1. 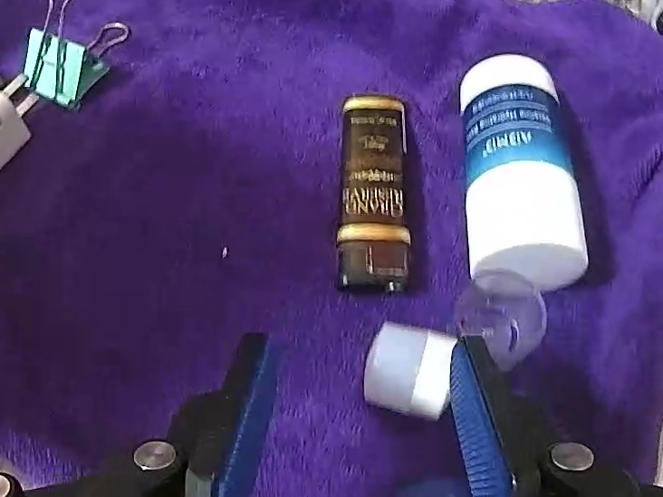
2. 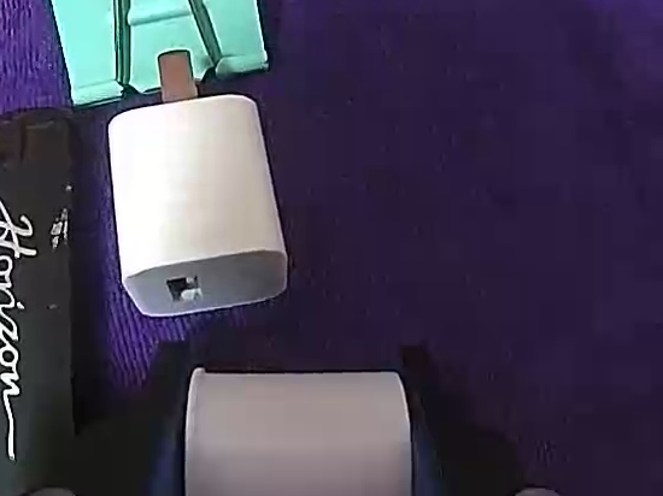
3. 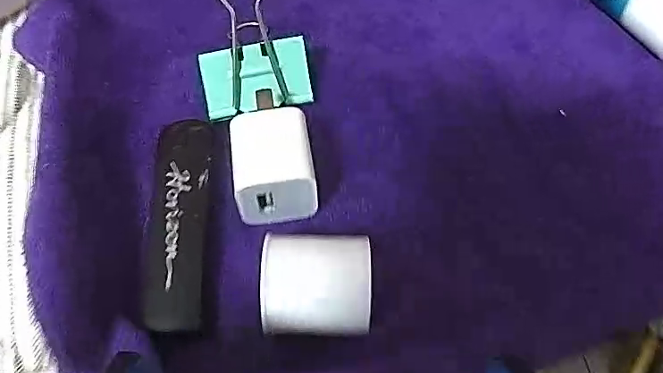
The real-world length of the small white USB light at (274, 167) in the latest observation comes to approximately 1.5 inches.
